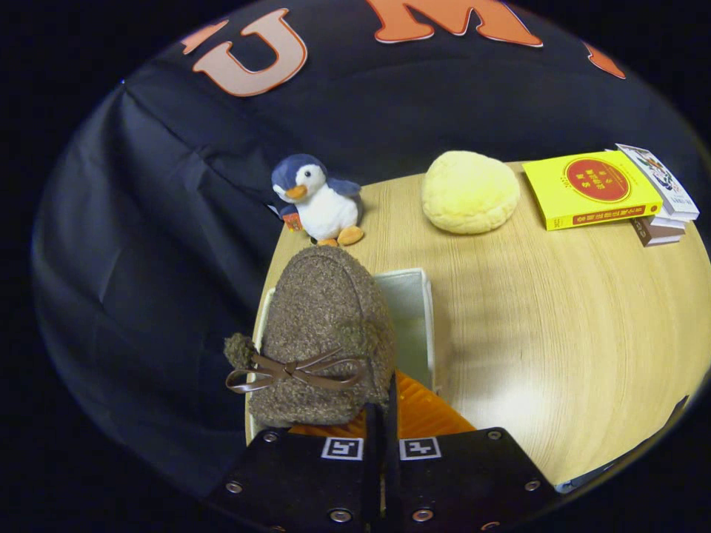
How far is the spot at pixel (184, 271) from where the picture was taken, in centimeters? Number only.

64.0

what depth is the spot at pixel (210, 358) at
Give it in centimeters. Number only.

61.8

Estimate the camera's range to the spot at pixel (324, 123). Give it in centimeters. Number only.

52.2

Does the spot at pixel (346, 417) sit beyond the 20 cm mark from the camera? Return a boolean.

false

